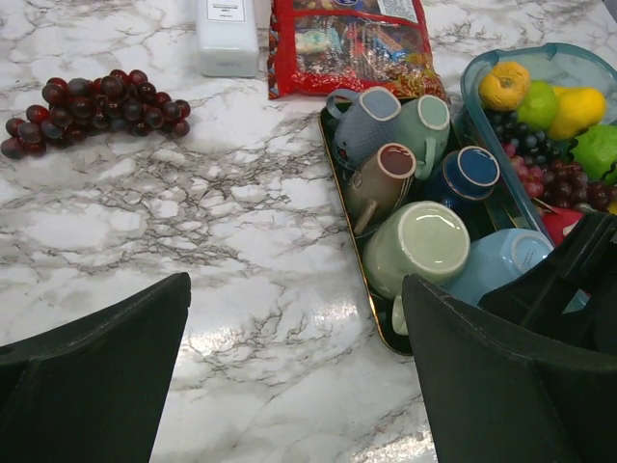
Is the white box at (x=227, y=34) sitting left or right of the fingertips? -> left
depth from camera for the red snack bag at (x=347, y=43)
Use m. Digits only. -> 0.498
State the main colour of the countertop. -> The countertop is white with grey marbling.
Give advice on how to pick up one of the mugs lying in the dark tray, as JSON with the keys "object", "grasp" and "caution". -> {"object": "mug", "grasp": "Grip it by the handle or around its body with gentle, steady pressure", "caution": "Lift slowly and avoid knocking it against the neighbouring mugs"}
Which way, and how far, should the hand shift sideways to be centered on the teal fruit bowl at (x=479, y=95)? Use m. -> right 0.222
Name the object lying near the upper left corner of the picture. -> It is a bunch of dark red grapes.
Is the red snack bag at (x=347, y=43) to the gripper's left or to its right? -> right
